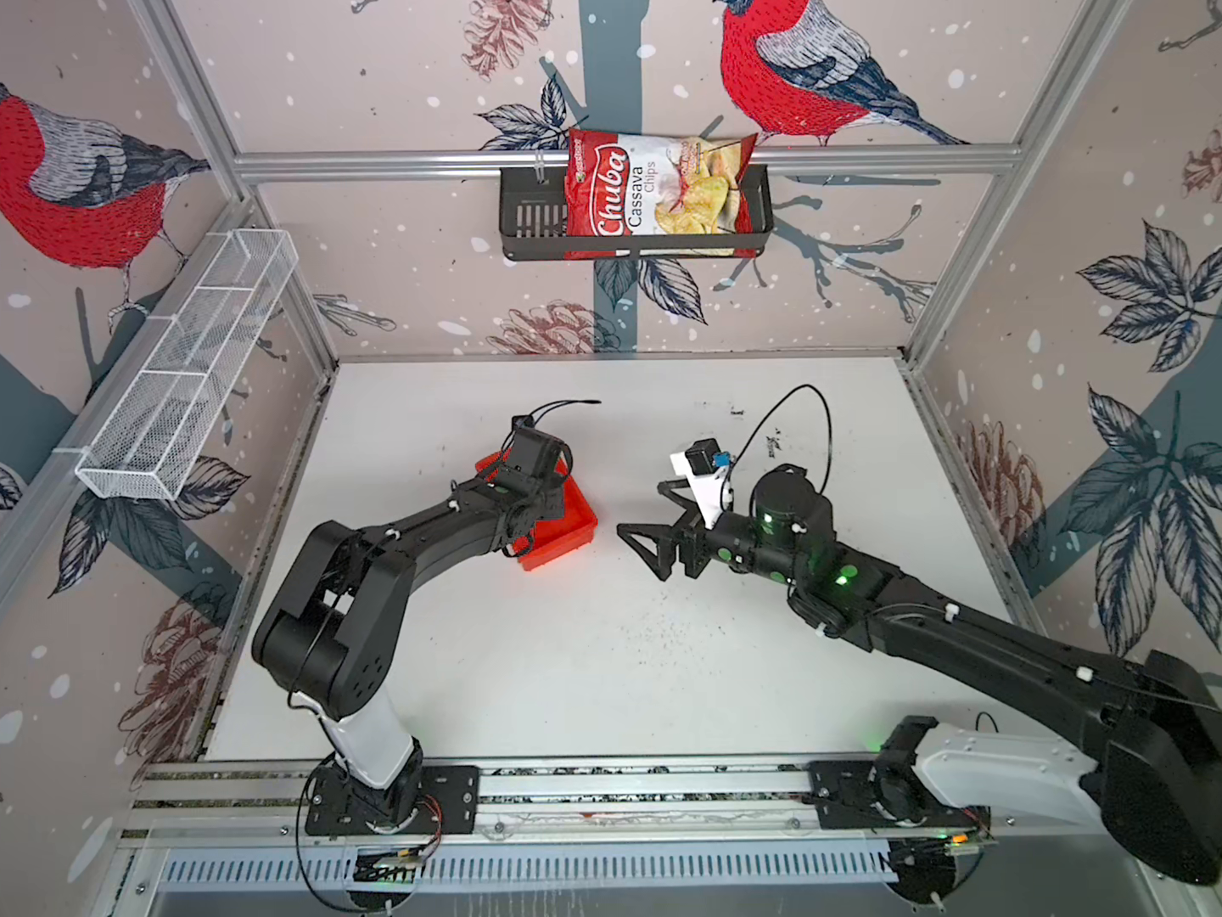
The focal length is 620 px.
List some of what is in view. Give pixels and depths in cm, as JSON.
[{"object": "white wire mesh shelf", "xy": [201, 340], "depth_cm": 82.7}]
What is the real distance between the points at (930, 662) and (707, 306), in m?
0.792
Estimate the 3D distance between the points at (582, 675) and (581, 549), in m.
0.186
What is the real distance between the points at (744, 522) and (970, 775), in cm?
30.3
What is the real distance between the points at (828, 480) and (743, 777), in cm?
47.0
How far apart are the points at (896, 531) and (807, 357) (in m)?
0.413
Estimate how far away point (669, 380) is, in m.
1.225
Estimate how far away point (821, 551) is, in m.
0.607
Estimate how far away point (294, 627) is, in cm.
48.3
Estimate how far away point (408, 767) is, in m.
0.660
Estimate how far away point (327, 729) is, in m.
0.545
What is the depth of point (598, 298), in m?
1.185
